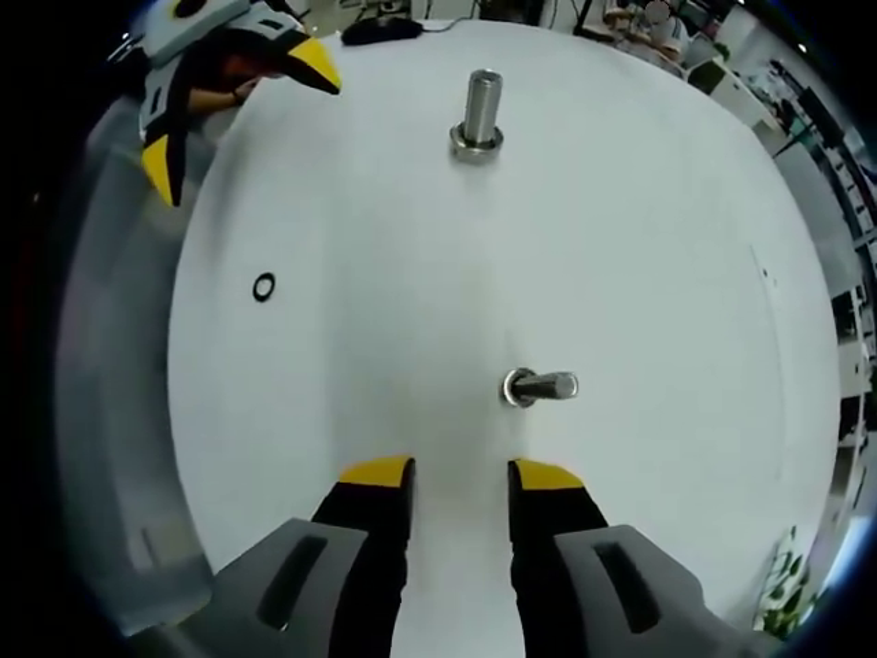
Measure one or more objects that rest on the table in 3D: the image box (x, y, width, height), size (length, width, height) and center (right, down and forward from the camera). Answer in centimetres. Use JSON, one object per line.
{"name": "silver metal bolt", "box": [500, 367, 78, 42], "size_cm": [1.9, 1.5, 6.0], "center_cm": [3.9, 2.3, 11.4]}

